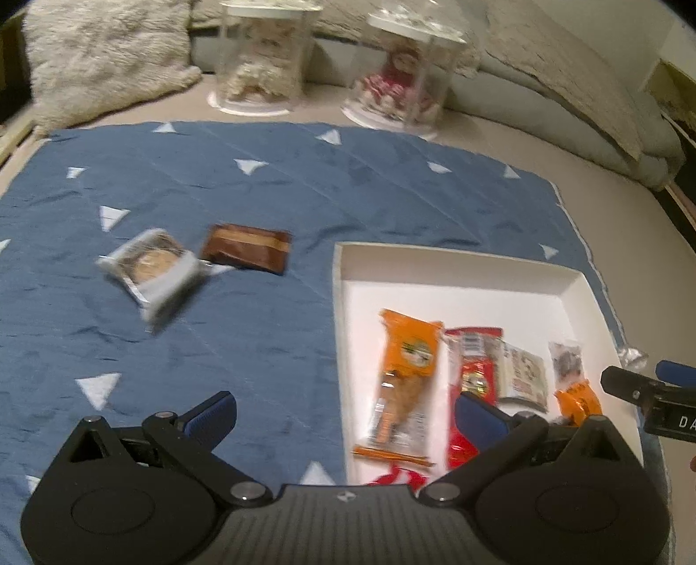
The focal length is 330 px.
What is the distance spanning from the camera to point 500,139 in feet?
2.350

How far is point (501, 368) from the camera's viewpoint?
28.8cm

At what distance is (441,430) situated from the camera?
0.835ft

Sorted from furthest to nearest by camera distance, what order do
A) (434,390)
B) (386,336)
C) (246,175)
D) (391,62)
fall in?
(391,62) → (246,175) → (386,336) → (434,390)

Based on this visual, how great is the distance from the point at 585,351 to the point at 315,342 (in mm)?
335

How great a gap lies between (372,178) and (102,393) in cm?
40.1

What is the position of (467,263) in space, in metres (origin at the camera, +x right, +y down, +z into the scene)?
(0.125, -0.022, 0.331)

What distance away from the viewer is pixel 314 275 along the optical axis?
0.331 meters

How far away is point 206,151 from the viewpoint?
16.21 inches

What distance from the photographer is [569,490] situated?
0.047m

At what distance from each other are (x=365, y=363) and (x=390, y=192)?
24.1 cm

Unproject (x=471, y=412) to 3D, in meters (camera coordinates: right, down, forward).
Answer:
(0.049, 0.051, 0.118)

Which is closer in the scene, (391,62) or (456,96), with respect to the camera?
(391,62)

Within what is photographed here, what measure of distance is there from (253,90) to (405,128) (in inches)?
11.57

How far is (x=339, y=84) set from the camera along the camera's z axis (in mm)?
691

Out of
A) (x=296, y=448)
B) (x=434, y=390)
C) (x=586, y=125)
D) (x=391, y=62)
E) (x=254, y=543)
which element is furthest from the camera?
(x=586, y=125)

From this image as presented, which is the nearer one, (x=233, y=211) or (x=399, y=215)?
(x=233, y=211)

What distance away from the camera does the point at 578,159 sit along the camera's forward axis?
82.8 cm

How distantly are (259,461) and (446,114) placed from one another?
31.98 inches

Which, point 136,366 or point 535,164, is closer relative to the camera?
point 136,366

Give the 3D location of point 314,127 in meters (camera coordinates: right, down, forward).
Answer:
(-0.053, -0.251, 0.489)

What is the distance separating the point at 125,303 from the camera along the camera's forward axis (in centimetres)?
26.1

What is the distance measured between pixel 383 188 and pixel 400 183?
3.1 cm
